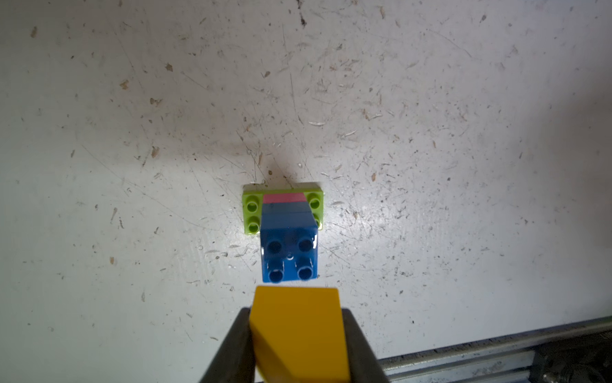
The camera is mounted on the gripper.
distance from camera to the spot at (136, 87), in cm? approximately 14.9 cm
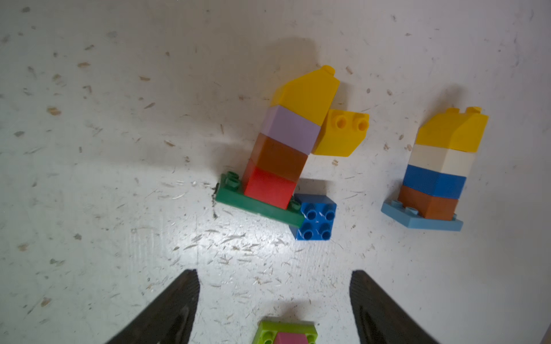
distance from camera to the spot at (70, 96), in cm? approximately 11.7 cm
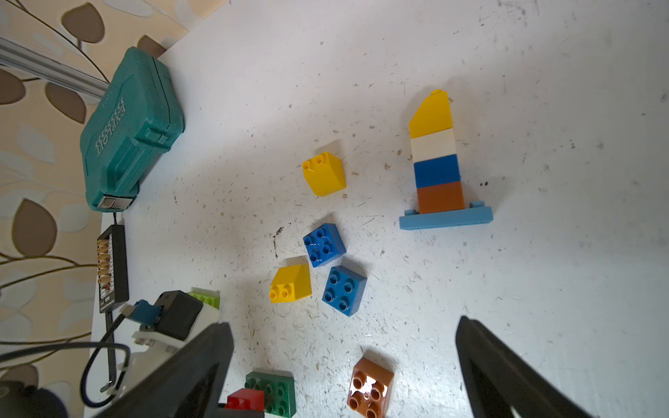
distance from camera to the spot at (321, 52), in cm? approximately 29.1 cm
